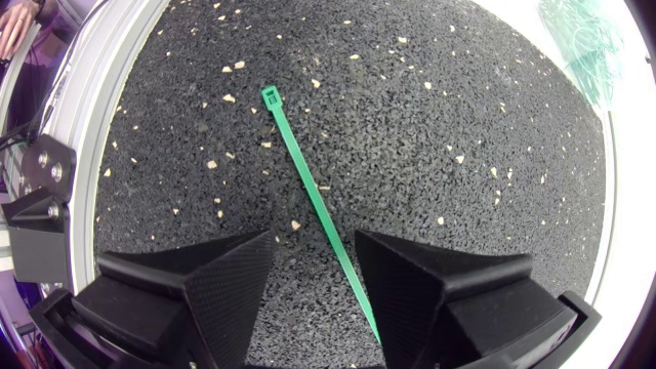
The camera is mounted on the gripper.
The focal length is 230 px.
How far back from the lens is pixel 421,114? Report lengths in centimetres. Looks like 12.6 cm.
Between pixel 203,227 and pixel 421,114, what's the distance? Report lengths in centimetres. Approximately 14.2 cm.
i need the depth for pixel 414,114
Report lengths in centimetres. Roughly 12.5 cm from the viewpoint.
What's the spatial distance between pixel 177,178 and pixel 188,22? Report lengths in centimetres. Estimated: 11.8 cm.
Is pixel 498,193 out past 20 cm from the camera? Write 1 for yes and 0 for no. 0
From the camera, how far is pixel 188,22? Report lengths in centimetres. Estimated at 12.7 cm.
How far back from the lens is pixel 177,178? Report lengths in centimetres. 11.8 cm, roughly.
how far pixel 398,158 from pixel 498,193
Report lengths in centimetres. Just about 8.2 cm.
